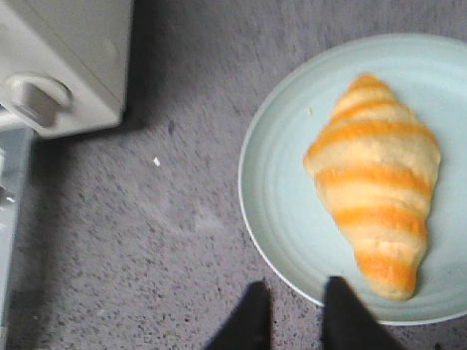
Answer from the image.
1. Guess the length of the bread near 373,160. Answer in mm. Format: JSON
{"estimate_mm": 114}
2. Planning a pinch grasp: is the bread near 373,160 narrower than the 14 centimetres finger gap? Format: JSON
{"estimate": true}
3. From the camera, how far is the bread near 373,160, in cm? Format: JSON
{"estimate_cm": 28.2}
